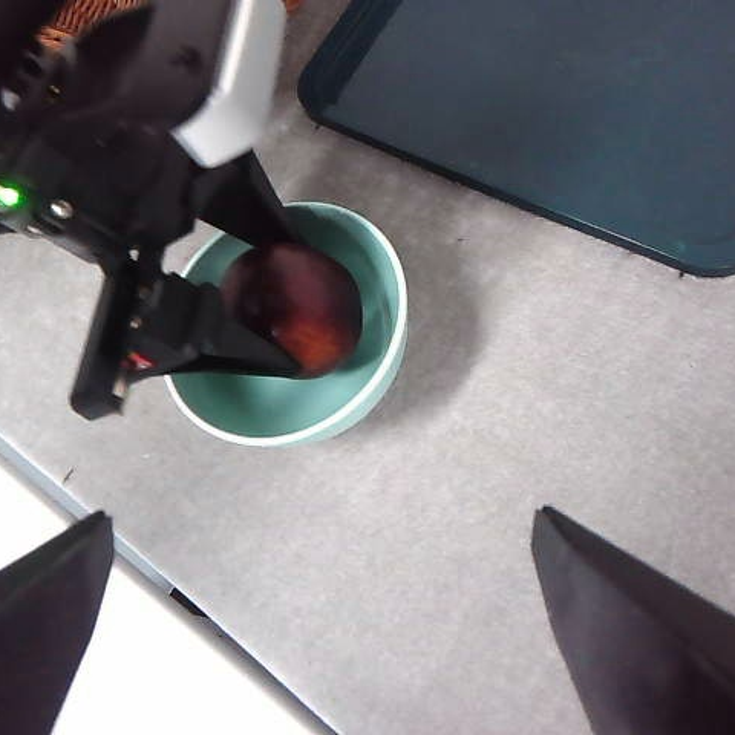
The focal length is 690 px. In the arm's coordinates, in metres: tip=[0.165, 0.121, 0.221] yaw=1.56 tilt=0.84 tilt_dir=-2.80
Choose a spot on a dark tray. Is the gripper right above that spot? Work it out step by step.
Dark tray: at (587, 109)
Where the gripper would land: (486, 609)
Offset right in the image ≈ 0.072 m
Offset up in the image ≈ 0.238 m
Image right, in the arm's axes = (cos(yaw), sin(yaw)) = (cos(1.56), sin(1.56)) = (0.011, 1.000)
Image up, in the arm's axes = (-sin(yaw), cos(yaw)) = (-1.000, 0.011)
Move = offset right * image right + offset up * image up = 0.072 * (0.011, 1.000) + 0.238 * (-1.000, 0.011) = (-0.237, 0.075) m
New position = tip + move = (0.165, 0.121) + (-0.237, 0.075) = (-0.072, 0.196) m
Length of the move = sqrt((-0.237)^2 + 0.075^2) = 0.249 m
Lined up (within 0.02 m)? 0.249 >= 0.02, so no
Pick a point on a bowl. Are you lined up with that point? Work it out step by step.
Bowl: at (267, 406)
Where the gripper would land: (486, 609)
Offset right in the image ≈ -0.095 m
Offset up in the image ≈ 0.094 m
Image right, in the arm's axes = (cos(yaw), sin(yaw)) = (cos(1.56), sin(1.56)) = (0.011, 1.000)
Image up, in the arm's axes = (-sin(yaw), cos(yaw)) = (-1.000, 0.011)
Move = offset right * image right + offset up * image up = -0.095 * (0.011, 1.000) + 0.094 * (-1.000, 0.011) = (-0.095, -0.094) m
New position = tip + move = (0.165, 0.121) + (-0.095, -0.094) = (0.070, 0.027) m
Length of the move = sqrt((-0.095)^2 + (-0.094)^2) = 0.134 m
Lined up (within 0.02 m)? 0.134 >= 0.02, so no
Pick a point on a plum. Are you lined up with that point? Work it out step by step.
Plum: at (297, 305)
Where the gripper would land: (486, 609)
Offset right in the image ≈ -0.057 m
Offset up in the image ≈ 0.116 m
Image right, in the arm's axes = (cos(yaw), sin(yaw)) = (cos(1.56), sin(1.56)) = (0.011, 1.000)
Image up, in the arm's axes = (-sin(yaw), cos(yaw)) = (-1.000, 0.011)
Move = offset right * image right + offset up * image up = -0.057 * (0.011, 1.000) + 0.116 * (-1.000, 0.011) = (-0.117, -0.056) m
New position = tip + move = (0.165, 0.121) + (-0.117, -0.056) = (0.048, 0.065) m
Length of the move = sqrt((-0.117)^2 + (-0.056)^2) = 0.130 m
Lined up (within 0.02 m)? 0.130 >= 0.02, so no
